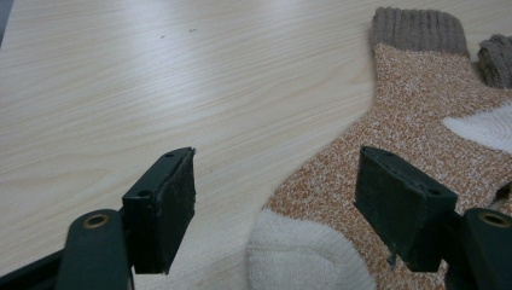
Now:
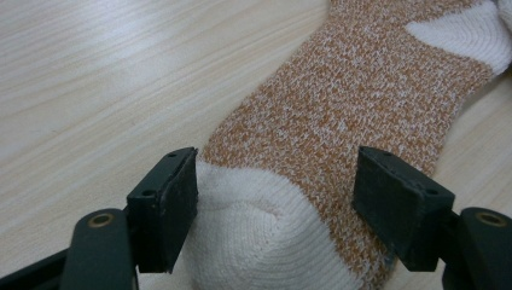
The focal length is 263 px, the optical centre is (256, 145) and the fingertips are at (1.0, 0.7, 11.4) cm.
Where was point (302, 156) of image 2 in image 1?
[352, 217]
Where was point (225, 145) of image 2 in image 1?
[288, 199]
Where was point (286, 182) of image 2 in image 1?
[342, 237]
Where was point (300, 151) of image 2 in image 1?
[350, 213]
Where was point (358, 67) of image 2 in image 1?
[400, 149]
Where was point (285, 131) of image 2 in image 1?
[338, 194]
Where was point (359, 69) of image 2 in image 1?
[401, 151]
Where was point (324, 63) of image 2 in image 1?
[372, 142]
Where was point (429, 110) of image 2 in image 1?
[464, 193]
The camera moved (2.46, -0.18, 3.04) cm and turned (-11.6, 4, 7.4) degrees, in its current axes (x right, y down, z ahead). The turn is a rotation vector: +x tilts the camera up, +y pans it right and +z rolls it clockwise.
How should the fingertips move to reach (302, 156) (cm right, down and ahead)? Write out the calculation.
Match in image 1: (352, 217)
Lens distortion: small
Corrected for the turn = (352, 217) rotated by (11.6, -4, -7.4) degrees = (334, 150)
Shift in x = 334 - 302 = 32 px
Pixels from centre = 334 - 256 = 78 px
Depth = (focal length · move right - pixels from centre · move ahead) / shift = (263 · 2.46 - 78 · 3.04) / 32 = (646.98 - 237.12) / 32 = 409.86 / 32 = 12.8 cm
Right of the camera = (x - centre x) · depth / focal length = (302 - 256) · 12.8 / 263 = 2.2 cm
Down from the camera = (y - centre y) · depth / focal length = (156 - 145) · 12.8 / 263 = 0.5 cm
From the fingertips = (right, down, depth) - fingertips = (2.2, 0.5, 12.8) - (1.0, 0.7, 11.4) = (1.2, -0.2, 1.4) cm
Between the fingers? maybe
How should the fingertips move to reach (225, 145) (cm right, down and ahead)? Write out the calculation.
Match in image 1: (288, 199)
Lens distortion: small
Corrected for the turn = (288, 199) rotated by (11.6, -4, -7.4) degrees = (272, 142)
Shift in x = 272 - 225 = 47 px
Pixels from centre = 272 - 256 = 16 px
Depth = (focal length · move right - pixels from centre · move ahead) / shift = (263 · 2.46 - 16 · 3.04) / 47 = (646.98 - 48.64) / 47 = 598.34 / 47 = 12.7 cm
Right of the camera = (x - centre x) · depth / focal length = (225 - 256) · 12.7 / 263 = -1.5 cm
Down from the camera = (y - centre y) · depth / focal length = (145 - 145) · 12.7 / 263 = 0.0 cm
From the fingertips = (right, down, depth) - fingertips = (-1.5, 0.0, 12.7) - (1.0, 0.7, 11.4) = (-2.5, -0.7, 1.3) cm
Between the fingers? no
